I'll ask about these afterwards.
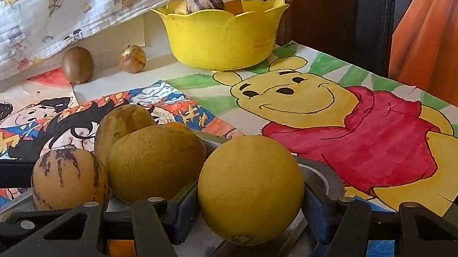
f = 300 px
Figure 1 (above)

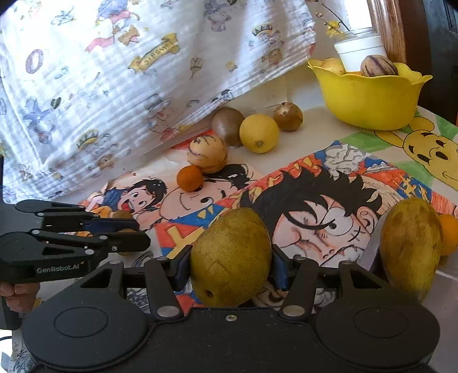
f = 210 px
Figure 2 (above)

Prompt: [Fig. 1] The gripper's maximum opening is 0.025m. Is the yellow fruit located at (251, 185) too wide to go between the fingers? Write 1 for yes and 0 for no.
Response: 1

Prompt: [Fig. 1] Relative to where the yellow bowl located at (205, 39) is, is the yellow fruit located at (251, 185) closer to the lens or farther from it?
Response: closer

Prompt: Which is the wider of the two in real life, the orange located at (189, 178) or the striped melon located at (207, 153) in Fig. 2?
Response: the striped melon

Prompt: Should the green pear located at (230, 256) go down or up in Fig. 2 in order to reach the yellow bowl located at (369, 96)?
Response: up

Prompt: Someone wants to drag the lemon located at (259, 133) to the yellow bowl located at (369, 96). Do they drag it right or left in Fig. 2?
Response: right

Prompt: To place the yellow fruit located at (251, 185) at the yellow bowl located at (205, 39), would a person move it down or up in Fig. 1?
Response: up

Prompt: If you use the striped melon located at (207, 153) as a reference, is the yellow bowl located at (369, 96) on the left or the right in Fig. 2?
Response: right

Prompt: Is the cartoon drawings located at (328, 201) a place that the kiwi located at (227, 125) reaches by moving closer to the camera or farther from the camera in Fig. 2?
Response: closer

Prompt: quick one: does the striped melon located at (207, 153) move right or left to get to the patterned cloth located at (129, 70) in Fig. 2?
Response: left

